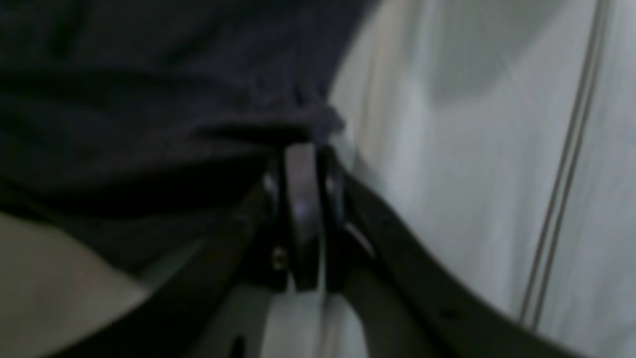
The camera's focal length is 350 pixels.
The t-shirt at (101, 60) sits 218 millimeters from the camera.
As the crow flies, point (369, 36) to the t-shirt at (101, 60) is 170 millimeters.
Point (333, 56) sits 229 millimeters from the camera.
